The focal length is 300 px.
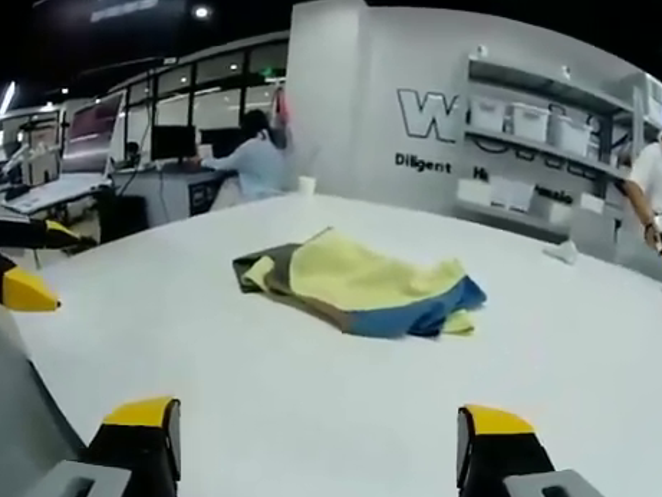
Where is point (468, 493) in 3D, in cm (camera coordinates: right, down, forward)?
(4.0, 6.7, 5.8)

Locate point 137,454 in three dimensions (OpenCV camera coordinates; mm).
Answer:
(-53, 57, 57)

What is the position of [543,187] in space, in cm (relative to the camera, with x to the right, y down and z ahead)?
(193.6, -58.3, 223.7)

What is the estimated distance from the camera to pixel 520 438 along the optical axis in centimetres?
6.6

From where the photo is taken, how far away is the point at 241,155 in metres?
2.18

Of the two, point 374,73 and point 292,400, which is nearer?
point 292,400

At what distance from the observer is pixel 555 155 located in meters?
2.14

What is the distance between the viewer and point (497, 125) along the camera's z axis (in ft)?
6.08

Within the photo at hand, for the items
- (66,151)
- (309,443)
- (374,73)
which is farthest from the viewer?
(374,73)

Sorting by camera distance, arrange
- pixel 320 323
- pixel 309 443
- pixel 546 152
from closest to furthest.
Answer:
pixel 309 443, pixel 320 323, pixel 546 152

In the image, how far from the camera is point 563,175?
7.006 feet

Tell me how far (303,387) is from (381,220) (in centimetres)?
73.2

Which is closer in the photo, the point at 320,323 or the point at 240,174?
the point at 320,323

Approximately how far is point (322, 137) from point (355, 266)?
247.7cm

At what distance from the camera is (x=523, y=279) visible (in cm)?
57.8

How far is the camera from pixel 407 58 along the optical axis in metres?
2.44

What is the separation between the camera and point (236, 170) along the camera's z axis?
2.25 metres

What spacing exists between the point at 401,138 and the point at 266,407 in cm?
279.7

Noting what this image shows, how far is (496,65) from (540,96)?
2.545 feet

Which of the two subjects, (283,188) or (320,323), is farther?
(283,188)

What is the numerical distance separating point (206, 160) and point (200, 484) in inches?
97.41

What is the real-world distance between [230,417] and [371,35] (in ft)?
10.68

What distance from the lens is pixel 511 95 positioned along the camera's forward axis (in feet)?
7.07
